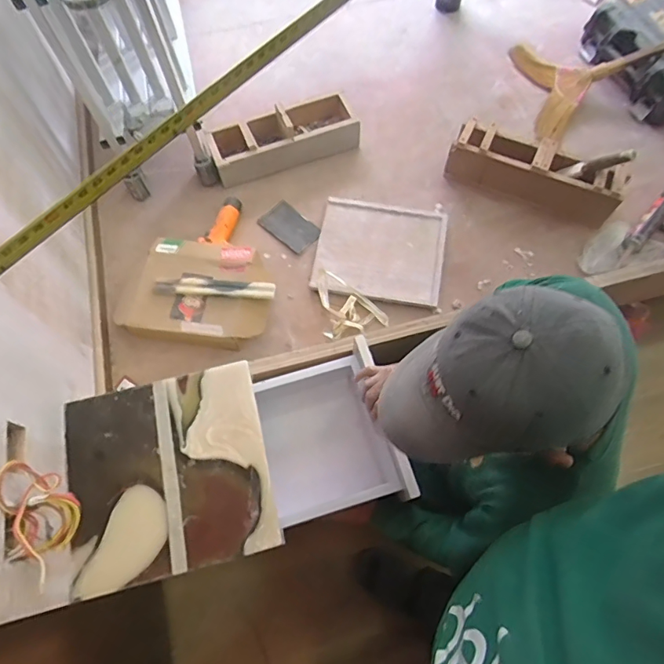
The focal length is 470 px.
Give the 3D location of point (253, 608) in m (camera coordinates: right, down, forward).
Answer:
(-0.214, 0.752, 1.272)

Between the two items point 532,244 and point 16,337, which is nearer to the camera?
point 16,337

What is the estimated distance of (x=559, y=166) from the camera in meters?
1.20

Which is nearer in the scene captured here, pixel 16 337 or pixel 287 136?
pixel 16 337

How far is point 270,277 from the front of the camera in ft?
3.93

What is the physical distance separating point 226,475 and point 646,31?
5.354 ft

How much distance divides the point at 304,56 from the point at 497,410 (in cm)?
137.0

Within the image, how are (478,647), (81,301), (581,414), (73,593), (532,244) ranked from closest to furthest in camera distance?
(478,647) → (581,414) → (73,593) → (81,301) → (532,244)

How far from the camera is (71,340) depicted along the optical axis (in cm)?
101.1

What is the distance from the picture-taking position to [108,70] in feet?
3.95

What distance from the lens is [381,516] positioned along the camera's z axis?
101.4 centimetres

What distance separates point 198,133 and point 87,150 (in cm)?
35.4

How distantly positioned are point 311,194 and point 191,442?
755mm

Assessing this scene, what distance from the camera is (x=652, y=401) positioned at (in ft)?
4.60

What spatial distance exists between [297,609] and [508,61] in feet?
5.65

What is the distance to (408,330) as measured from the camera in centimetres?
111.9

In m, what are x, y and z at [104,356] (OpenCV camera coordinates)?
(-0.550, 0.060, 1.132)

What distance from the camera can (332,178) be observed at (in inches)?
51.83

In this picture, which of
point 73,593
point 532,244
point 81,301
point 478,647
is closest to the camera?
point 478,647

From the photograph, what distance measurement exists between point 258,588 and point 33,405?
31.80 inches

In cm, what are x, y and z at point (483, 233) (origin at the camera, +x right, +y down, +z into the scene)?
(40.6, -26.3, 125.0)

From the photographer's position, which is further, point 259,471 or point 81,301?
point 81,301

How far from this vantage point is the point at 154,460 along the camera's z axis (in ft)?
2.88
